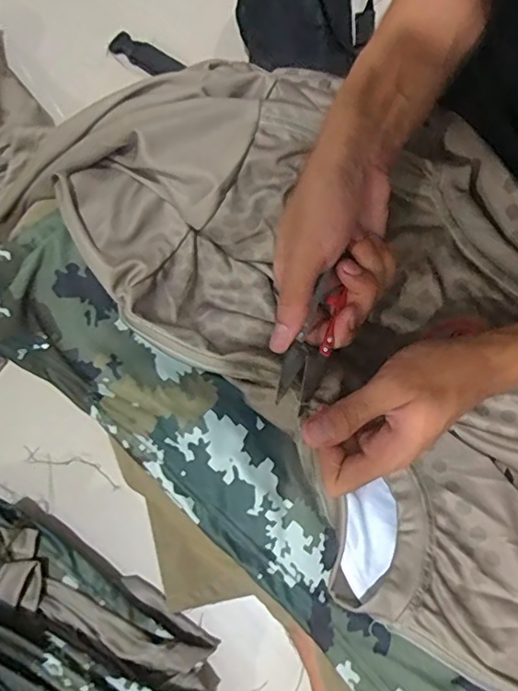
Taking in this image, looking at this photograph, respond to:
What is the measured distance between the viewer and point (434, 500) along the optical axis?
0.394 m

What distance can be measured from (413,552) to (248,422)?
155 millimetres

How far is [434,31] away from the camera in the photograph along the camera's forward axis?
0.348m

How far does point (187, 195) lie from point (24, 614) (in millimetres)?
368

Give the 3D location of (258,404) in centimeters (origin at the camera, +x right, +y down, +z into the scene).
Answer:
(0.0, 3.7, 34.5)

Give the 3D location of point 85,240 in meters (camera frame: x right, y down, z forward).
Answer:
(-0.113, -0.068, 0.373)

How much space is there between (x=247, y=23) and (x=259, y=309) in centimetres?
42.7

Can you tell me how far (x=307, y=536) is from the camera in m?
0.420

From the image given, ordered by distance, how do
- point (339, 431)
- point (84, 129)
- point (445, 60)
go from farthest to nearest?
1. point (84, 129)
2. point (445, 60)
3. point (339, 431)

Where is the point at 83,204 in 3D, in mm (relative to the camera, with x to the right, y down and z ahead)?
(-117, -95, 385)

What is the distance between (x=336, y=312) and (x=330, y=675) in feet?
0.901

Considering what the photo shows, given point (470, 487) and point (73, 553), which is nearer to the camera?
point (470, 487)

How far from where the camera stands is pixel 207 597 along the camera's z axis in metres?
0.510

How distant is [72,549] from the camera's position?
514mm

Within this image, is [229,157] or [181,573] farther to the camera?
[181,573]

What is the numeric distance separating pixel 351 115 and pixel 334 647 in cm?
34.6

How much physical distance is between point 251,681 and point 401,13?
1.786ft

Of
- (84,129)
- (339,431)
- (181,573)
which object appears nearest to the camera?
(339,431)

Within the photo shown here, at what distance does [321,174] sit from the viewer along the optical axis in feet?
1.041

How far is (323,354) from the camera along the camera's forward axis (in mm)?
346

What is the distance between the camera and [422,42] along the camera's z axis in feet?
1.131

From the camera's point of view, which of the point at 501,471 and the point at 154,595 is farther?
the point at 154,595

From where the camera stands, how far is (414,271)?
1.290ft
